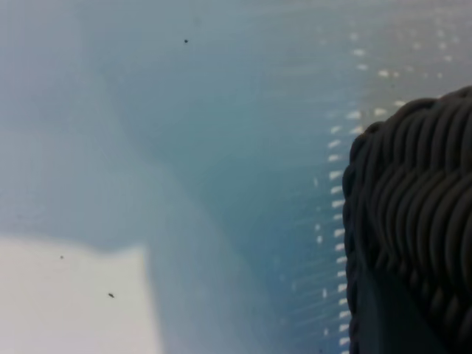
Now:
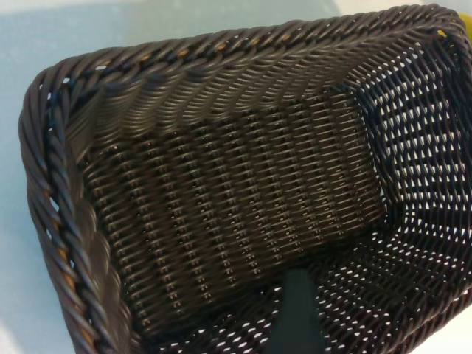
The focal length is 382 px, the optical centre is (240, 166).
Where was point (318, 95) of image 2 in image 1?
out of view
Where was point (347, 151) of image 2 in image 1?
out of view
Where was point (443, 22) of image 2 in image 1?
out of view
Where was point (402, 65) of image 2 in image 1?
out of view
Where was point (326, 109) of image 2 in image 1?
out of view
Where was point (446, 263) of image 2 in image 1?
out of view
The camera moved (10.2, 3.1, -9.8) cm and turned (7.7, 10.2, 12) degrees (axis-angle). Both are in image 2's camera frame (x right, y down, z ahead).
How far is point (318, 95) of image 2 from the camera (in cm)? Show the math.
In image 1: out of view, so can't triangulate
Depth by eye ~ 33.1 cm
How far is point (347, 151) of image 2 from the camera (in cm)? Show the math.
In image 1: out of view, so can't triangulate
Depth by eye ~ 35.2 cm
